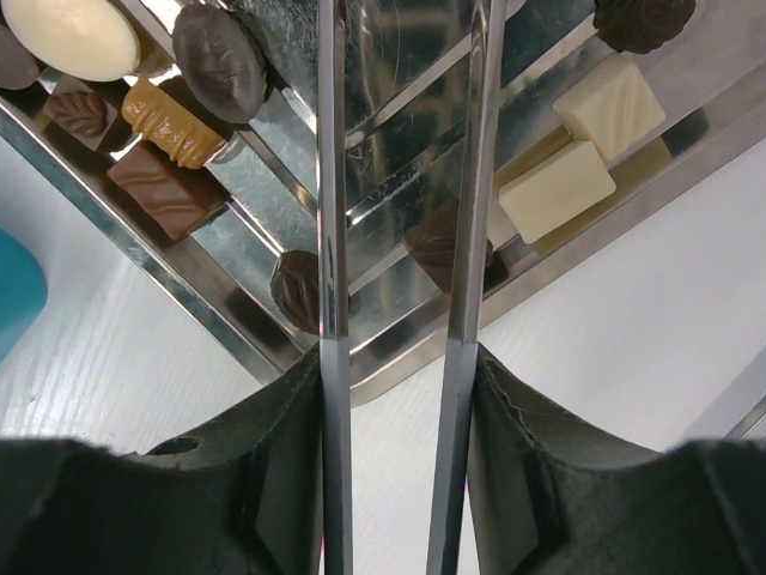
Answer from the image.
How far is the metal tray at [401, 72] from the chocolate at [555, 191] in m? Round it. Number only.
0.07
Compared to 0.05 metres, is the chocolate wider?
no
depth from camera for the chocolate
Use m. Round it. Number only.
0.18
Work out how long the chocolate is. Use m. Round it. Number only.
0.04
